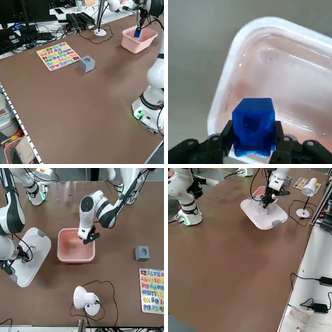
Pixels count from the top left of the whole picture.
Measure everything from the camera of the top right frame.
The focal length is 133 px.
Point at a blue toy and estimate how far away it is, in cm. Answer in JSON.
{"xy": [254, 126], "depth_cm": 13.3}
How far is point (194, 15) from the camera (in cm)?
31.6
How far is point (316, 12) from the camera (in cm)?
30.1
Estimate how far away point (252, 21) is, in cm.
18.3
